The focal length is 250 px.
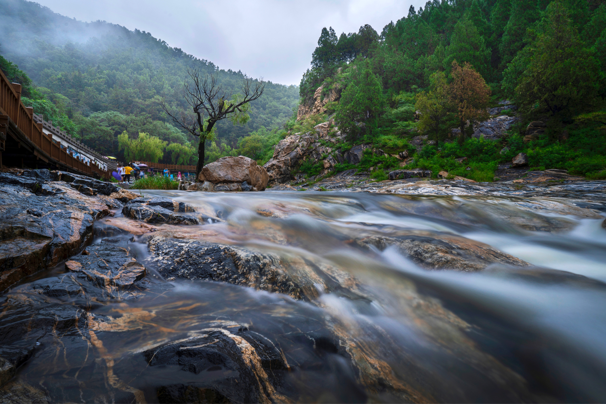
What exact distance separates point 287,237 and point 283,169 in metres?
23.5

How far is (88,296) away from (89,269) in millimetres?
442

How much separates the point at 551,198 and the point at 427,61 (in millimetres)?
31104

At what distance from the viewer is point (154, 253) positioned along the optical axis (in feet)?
9.61

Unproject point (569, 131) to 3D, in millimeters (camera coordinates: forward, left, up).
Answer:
(14992, -15922, 4237)

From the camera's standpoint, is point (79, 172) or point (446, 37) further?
point (446, 37)

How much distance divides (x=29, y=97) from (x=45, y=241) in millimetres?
58508

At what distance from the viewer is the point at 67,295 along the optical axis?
2016mm

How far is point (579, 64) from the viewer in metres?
14.6

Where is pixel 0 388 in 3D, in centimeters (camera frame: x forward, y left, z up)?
(123, 149, -92)

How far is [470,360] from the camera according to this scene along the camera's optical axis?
1.82 metres

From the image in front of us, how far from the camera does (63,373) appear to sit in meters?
1.37

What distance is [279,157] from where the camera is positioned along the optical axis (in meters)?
28.4

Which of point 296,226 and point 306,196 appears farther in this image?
point 306,196

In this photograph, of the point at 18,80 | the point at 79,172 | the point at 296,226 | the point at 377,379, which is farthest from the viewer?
the point at 18,80

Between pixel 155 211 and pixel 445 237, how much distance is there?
4.78m

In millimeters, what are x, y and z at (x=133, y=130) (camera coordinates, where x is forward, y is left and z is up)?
(63938, 43089, 18172)

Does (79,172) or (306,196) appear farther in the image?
(79,172)

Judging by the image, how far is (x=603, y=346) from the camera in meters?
2.00

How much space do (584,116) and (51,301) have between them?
22091 millimetres

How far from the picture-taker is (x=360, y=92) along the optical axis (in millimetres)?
24656

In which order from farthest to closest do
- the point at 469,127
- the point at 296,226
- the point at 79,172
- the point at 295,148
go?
1. the point at 295,148
2. the point at 469,127
3. the point at 79,172
4. the point at 296,226

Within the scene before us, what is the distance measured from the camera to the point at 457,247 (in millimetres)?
3508
